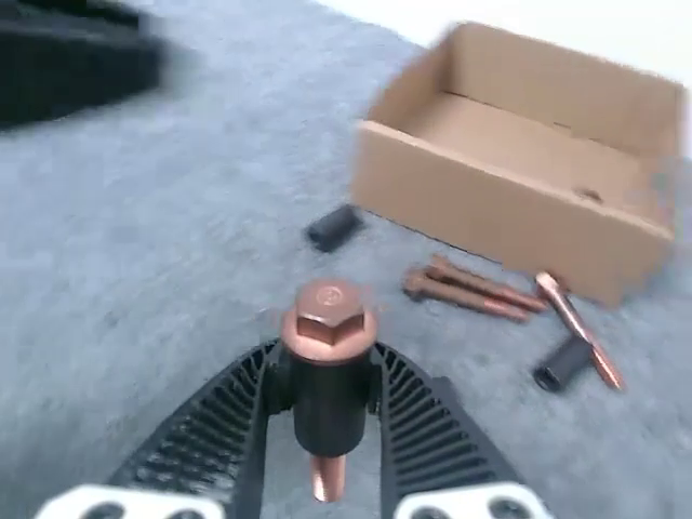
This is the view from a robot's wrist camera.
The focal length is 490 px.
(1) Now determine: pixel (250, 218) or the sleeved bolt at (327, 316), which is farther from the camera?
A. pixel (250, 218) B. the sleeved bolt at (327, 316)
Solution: A
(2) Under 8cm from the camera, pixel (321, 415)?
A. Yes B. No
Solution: B
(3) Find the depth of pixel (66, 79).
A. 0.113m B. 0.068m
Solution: A
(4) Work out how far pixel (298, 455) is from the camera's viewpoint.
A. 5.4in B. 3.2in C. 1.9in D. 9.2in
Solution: D
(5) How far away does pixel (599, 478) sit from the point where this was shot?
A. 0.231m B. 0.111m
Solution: A
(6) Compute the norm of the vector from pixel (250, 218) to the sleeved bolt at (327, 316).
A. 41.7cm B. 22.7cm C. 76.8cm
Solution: B
